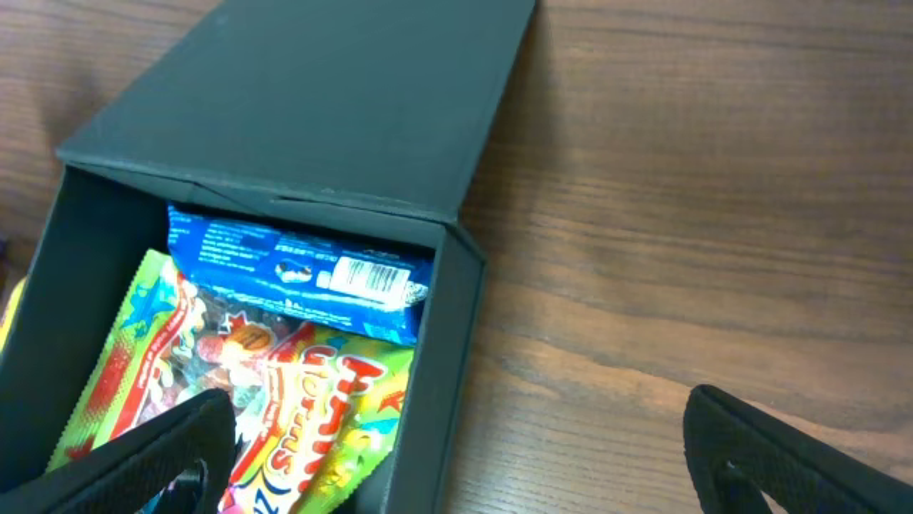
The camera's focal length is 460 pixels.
In this image, the blue packet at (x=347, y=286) sits on the gripper's left.
The forward offset of the blue packet from the gripper's fingertips along the gripper's axis is 11.4 cm.
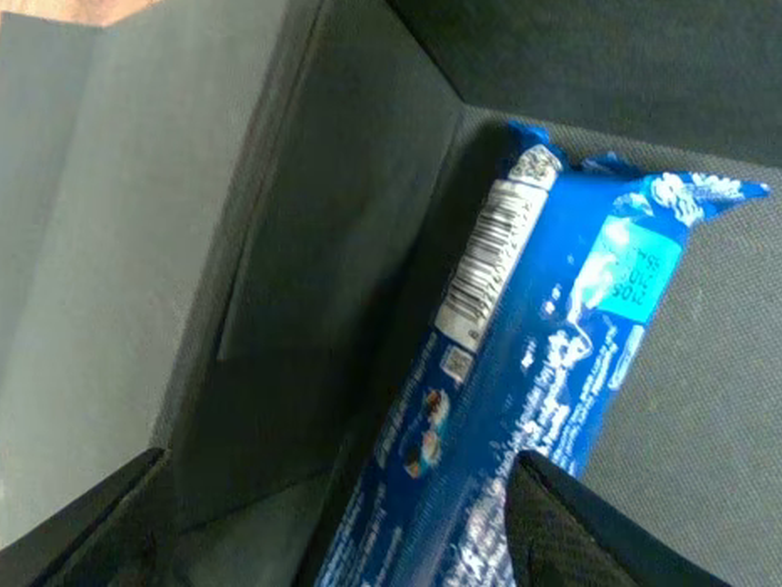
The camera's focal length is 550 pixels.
In this image, the blue packet sits on the gripper's right.
The forward offset of the blue packet from the gripper's fingertips along the gripper's axis is 3.3 cm.
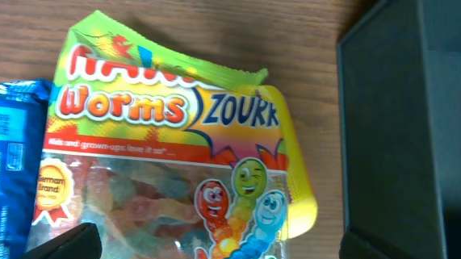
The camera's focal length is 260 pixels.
In this image, the blue snack packet sits on the gripper's left.
The forward offset of the blue snack packet from the gripper's fingertips along the gripper's axis is 5.4 cm.
